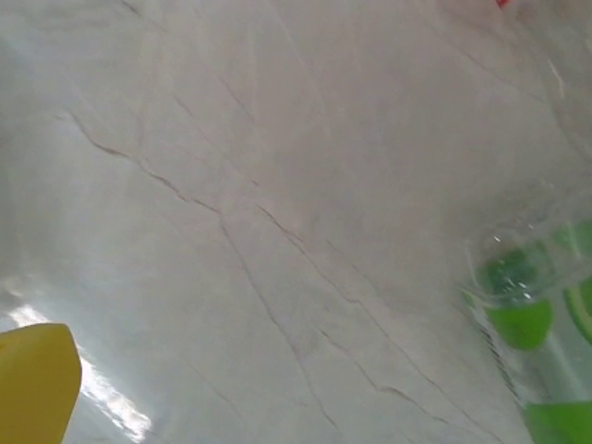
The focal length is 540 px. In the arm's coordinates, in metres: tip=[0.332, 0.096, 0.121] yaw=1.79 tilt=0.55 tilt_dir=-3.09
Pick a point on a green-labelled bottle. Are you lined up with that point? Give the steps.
Green-labelled bottle: at (583, 365)
Going straight down, the gripper lands at: (313, 267)
Offset right in the picture ≈ 0.075 m
Offset up in the picture ≈ -0.023 m
Picture right, in the arm's axes = (cos(yaw), sin(yaw)) = (cos(1.79), sin(1.79)) = (-0.217, 0.976)
Picture up, in the arm's axes = (-sin(yaw), cos(yaw)) = (-0.976, -0.217)
Move = offset right × picture right + offset up × picture up = 0.075 × (-0.217, 0.976) + (-0.023) × (-0.976, -0.217) = (0.006, 0.078) m
New position = tip + move = (0.332, 0.096) + (0.006, 0.078) = (0.338, 0.174) m
Distance to move = √(0.006² + 0.078²) = 0.078 m
Lined up (within 0.02 m)? 0.078 ≥ 0.02, so no
